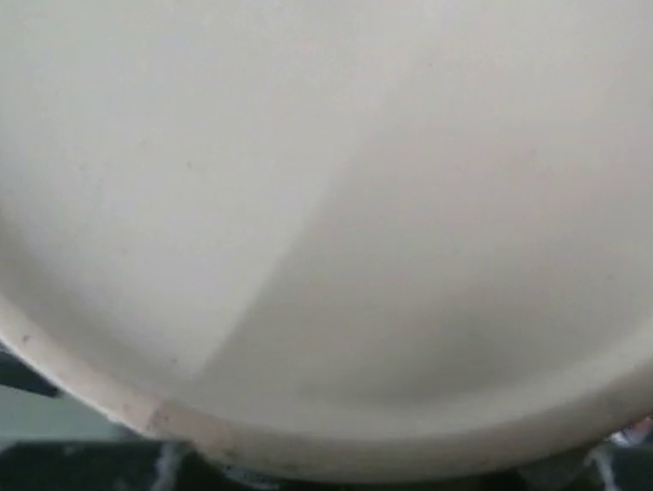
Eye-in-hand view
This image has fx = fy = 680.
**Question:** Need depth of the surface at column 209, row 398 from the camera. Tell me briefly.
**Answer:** Its depth is about 7.0 centimetres.

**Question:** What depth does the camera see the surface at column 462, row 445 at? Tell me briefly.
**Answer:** That's 6.7 centimetres.

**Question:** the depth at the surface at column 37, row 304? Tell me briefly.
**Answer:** I'd say 7.1 centimetres.

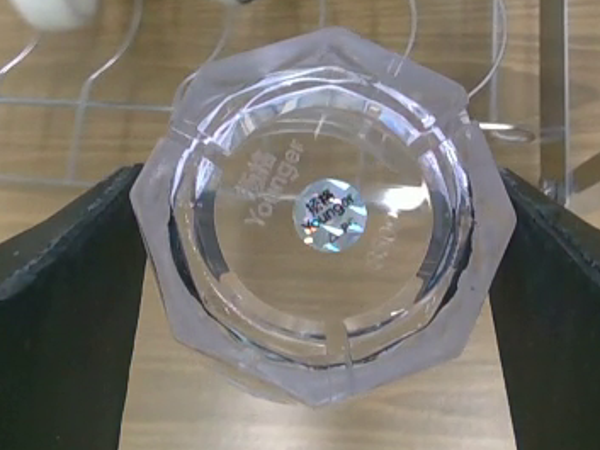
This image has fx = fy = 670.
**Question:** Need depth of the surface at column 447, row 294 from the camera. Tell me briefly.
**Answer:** Its depth is about 12.1 centimetres.

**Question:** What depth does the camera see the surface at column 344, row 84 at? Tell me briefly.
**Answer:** That's 12.3 centimetres.

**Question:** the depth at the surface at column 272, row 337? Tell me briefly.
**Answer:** I'd say 12.2 centimetres.

